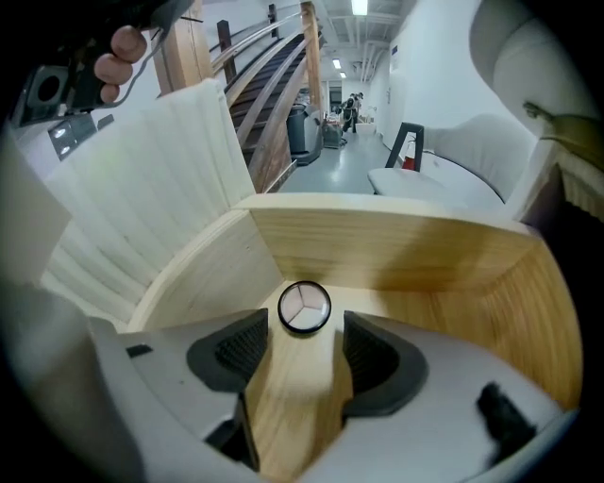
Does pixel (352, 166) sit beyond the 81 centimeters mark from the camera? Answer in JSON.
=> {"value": true}
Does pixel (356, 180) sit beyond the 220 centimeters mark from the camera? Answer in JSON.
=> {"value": false}
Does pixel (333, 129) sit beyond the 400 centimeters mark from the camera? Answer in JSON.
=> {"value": false}
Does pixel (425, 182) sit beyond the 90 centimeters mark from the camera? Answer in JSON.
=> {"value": false}
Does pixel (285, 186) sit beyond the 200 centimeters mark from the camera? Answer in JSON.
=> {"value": false}
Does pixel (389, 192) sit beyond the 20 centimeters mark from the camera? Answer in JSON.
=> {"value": true}
